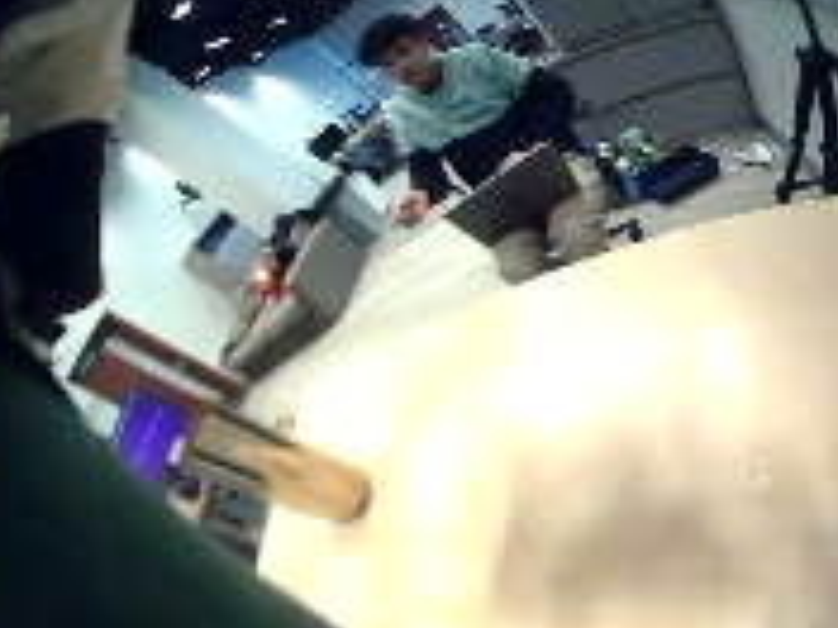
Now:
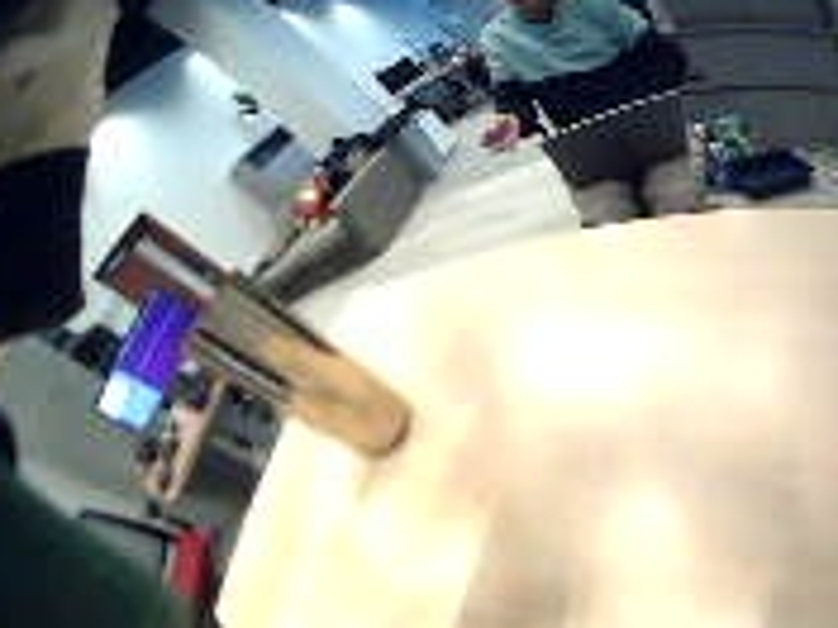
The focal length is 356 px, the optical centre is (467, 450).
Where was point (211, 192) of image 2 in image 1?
[169, 284]
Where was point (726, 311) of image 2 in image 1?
[596, 351]
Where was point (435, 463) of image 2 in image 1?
[401, 519]
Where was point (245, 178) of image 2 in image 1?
[198, 266]
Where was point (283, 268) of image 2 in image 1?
[248, 349]
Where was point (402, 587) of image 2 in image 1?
[381, 624]
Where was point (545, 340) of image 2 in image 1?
[461, 403]
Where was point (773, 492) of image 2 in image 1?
[643, 497]
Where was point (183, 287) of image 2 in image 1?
[157, 382]
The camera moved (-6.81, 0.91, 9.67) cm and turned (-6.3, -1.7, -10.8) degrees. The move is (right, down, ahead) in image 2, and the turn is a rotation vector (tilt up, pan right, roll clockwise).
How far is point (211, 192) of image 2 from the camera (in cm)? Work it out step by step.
Match in image 1: (169, 284)
Lens distortion: too large to triangulate
Estimated depth ≈ 262.1 cm
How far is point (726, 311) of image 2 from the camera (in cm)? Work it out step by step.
Match in image 1: (596, 351)
Lens distortion: too large to triangulate
Estimated depth ≈ 29.7 cm
